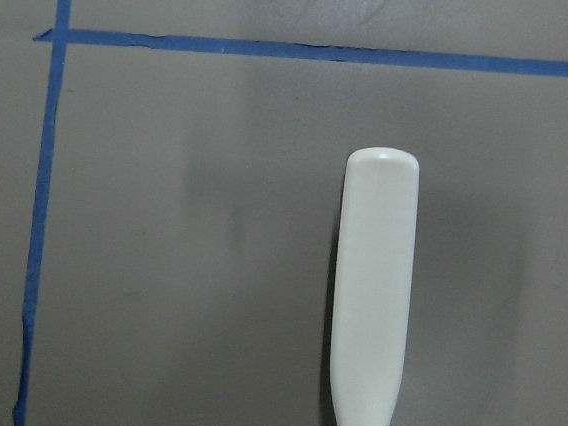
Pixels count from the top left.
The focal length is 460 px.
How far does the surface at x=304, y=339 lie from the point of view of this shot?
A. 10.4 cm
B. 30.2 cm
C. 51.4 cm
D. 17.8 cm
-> B. 30.2 cm
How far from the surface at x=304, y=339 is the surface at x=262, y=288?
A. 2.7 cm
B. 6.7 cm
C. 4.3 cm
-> C. 4.3 cm
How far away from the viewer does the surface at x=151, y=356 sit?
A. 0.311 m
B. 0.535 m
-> A. 0.311 m
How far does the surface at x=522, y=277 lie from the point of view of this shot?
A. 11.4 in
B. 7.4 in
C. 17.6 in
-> A. 11.4 in
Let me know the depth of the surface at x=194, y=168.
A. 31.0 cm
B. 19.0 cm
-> A. 31.0 cm
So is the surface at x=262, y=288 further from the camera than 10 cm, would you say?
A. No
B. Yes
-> B. Yes
